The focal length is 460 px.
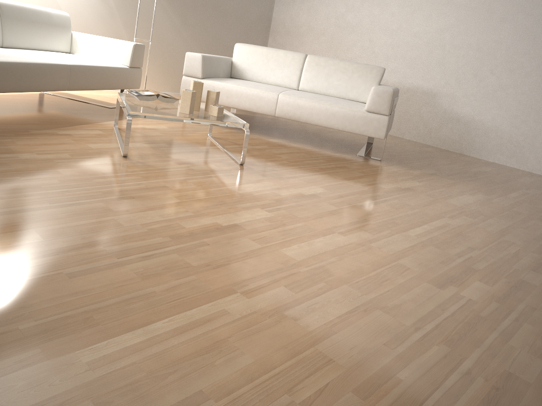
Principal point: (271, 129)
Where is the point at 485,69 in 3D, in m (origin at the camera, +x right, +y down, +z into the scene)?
(2.17, -0.60, 4.71)

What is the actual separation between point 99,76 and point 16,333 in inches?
108

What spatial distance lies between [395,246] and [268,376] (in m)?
1.03

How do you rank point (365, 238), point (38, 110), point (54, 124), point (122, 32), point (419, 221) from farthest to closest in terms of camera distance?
point (122, 32) > point (38, 110) > point (54, 124) > point (419, 221) > point (365, 238)

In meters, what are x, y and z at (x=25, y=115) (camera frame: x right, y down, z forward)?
(-1.65, -0.09, 3.10)

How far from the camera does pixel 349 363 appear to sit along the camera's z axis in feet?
3.55

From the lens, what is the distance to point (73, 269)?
129 centimetres

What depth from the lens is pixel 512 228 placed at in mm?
2427

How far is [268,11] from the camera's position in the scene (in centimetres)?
658

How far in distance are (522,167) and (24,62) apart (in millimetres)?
4338

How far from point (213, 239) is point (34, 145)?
1.33m

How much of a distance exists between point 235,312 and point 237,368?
213mm

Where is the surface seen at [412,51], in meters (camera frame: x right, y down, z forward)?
(1.60, -0.88, 5.23)

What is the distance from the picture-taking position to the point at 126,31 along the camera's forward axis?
5.08 meters

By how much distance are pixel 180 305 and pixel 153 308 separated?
0.23 feet

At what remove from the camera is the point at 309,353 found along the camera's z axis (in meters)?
1.10

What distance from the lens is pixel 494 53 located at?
4644 mm

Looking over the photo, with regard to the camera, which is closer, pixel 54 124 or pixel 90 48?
pixel 54 124

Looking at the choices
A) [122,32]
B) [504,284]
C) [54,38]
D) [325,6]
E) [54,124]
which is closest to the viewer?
[504,284]

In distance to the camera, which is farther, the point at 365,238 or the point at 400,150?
the point at 400,150

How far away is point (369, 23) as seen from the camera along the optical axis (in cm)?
560

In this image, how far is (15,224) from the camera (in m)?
1.50

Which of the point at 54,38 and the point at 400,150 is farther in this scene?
the point at 400,150
